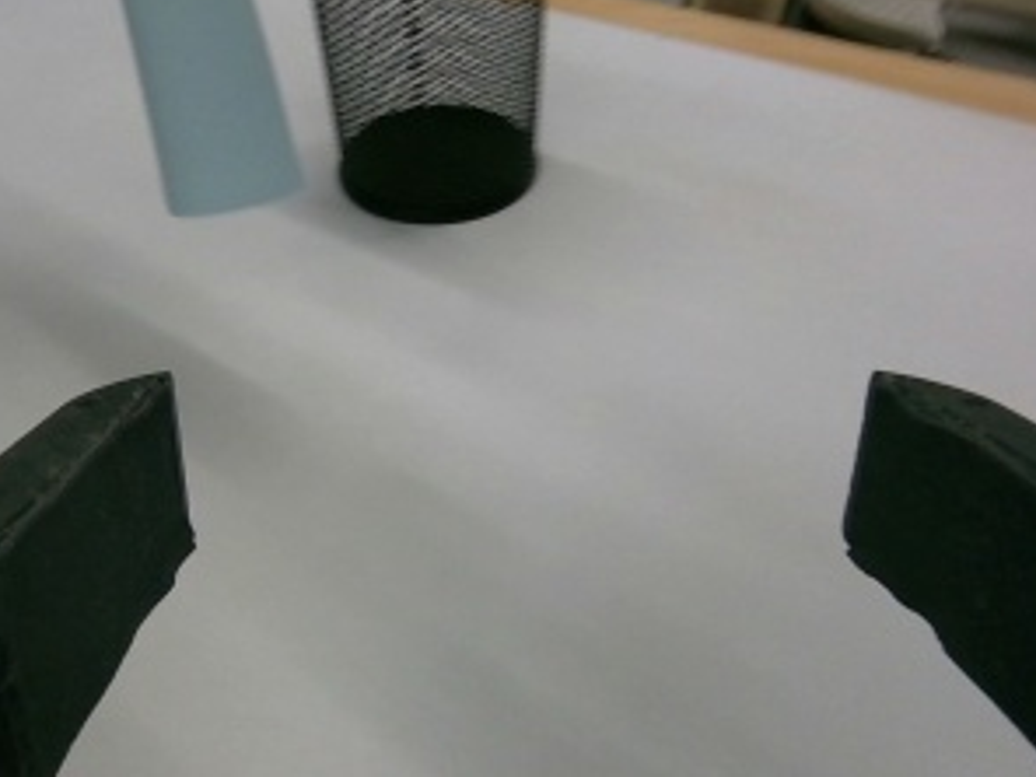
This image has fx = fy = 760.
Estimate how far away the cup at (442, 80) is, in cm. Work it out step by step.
Physical size: about 7.3 cm
Endpoints: (330, 80), (537, 80)
Apparent size = 537 - 330 = 207 px
Distance from the camera = focal length * physical size / apparent size = 760 * 7.3 / 207 = 26.8 cm
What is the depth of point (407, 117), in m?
0.260
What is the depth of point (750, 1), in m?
1.589
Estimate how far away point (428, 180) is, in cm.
27.8
